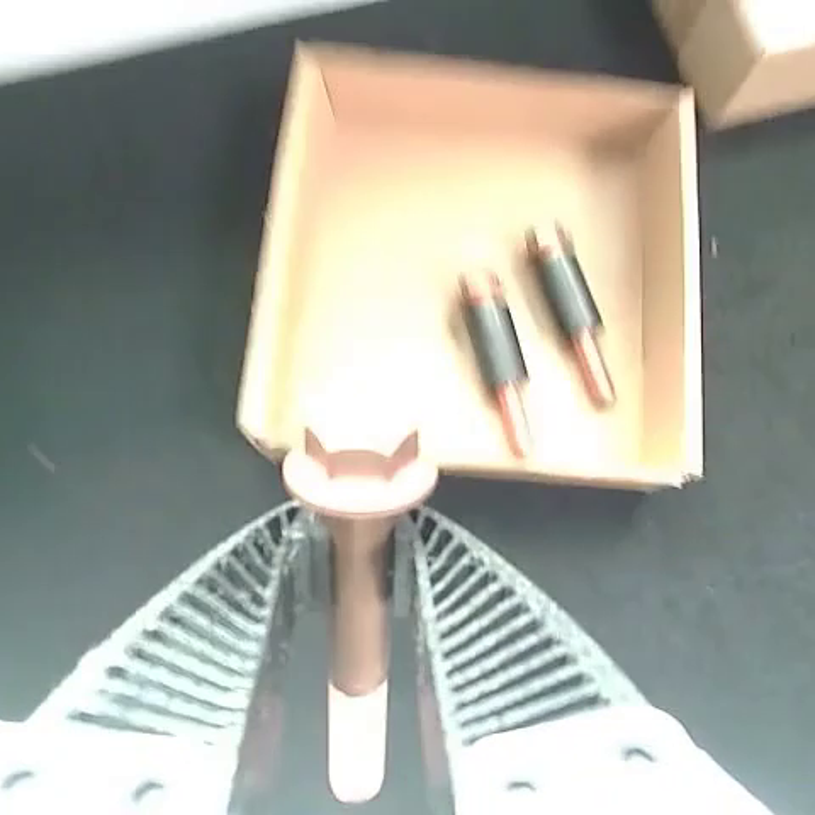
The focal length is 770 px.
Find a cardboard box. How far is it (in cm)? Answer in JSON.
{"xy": [413, 160], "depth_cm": 32.6}
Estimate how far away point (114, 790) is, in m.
0.072
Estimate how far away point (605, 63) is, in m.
0.341
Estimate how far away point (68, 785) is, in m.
0.072
